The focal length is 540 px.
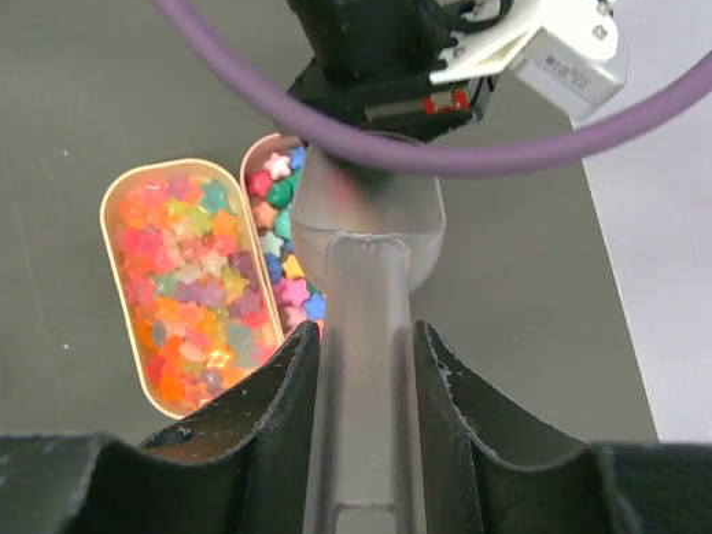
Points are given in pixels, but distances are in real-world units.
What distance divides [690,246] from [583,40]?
1.136ft

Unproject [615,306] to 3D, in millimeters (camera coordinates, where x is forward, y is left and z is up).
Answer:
(549, -272, -42)

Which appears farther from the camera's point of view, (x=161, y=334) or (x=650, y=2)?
(x=650, y=2)

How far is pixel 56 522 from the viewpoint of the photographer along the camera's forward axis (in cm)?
3.2

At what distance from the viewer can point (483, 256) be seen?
514mm

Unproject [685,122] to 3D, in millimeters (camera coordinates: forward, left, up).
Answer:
(440, -281, 123)

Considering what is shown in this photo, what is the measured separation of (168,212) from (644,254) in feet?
1.44

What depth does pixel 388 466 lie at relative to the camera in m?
0.12

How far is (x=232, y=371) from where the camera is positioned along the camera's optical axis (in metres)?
0.43

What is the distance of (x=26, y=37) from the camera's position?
1.394 feet

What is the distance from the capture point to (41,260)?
41.3cm

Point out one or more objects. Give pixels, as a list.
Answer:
- clear plastic scoop (365,209)

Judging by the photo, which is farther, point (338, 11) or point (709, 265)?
point (709, 265)

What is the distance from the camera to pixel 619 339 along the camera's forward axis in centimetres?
54.6

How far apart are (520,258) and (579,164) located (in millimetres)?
129

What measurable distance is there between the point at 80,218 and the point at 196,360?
0.466 feet

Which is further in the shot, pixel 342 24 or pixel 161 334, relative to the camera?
pixel 161 334

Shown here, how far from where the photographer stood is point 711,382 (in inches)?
18.71
